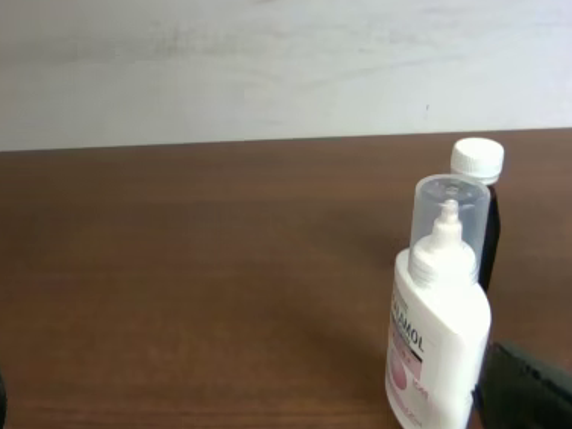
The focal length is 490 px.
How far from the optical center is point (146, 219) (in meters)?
0.479

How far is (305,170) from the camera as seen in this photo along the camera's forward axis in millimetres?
550

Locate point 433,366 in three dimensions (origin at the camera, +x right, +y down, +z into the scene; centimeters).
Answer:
(6.7, 7.0, 23.5)

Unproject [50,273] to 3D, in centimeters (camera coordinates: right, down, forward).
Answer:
(-20.3, 5.1, 41.0)

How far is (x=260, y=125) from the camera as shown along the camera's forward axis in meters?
0.616

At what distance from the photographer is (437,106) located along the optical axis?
60.0 centimetres

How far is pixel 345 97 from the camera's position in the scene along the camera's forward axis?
23.45 inches

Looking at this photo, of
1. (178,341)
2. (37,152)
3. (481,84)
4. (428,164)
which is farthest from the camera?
(37,152)

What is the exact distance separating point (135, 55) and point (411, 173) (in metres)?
0.348

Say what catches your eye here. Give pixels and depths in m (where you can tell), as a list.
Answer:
- white cap [478,158]: 0.312 m
- clear cap [427,208]

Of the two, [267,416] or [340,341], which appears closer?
[267,416]

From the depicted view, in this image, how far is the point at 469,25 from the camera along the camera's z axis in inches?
21.65

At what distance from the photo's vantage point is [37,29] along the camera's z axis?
55.8 cm

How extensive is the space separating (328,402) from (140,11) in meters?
0.467

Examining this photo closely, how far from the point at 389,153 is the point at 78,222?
349 mm

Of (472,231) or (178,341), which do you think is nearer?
(472,231)

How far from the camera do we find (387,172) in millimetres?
540

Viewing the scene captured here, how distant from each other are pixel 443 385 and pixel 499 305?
0.474 ft
